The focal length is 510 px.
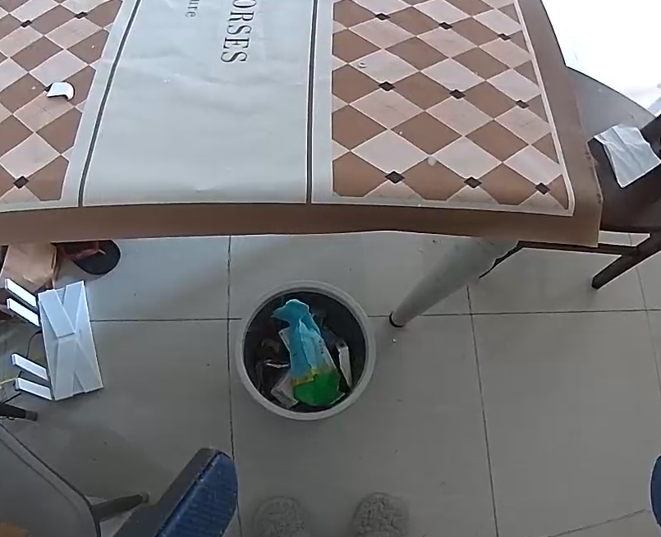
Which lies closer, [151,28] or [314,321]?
[151,28]

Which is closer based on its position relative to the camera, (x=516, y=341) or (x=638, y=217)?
(x=638, y=217)

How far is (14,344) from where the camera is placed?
105.3cm

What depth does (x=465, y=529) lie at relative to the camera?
1.02m

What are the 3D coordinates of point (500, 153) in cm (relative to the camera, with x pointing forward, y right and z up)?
(49.4, 17.3, 12.2)

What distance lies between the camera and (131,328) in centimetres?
111.1

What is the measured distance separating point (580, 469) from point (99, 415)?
3.886 feet

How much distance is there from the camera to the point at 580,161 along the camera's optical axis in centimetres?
51.3

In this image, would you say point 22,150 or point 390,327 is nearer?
point 22,150

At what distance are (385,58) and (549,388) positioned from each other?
0.98 metres

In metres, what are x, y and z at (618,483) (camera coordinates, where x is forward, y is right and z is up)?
(1.085, 0.746, -0.574)

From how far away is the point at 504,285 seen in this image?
1252 mm

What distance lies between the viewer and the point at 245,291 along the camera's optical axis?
1.17 metres

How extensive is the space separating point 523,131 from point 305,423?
798 mm

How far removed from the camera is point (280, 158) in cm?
45.1

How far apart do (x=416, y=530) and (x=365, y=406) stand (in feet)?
1.02

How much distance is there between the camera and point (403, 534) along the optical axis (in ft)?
3.23

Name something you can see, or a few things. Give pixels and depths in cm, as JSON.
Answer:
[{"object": "checked tablecloth", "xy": [438, 19], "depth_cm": 56.0}, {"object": "white round trash bin", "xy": [306, 405], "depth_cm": 88.3}, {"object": "small white scrap", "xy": [61, 91], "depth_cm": 44.7}]
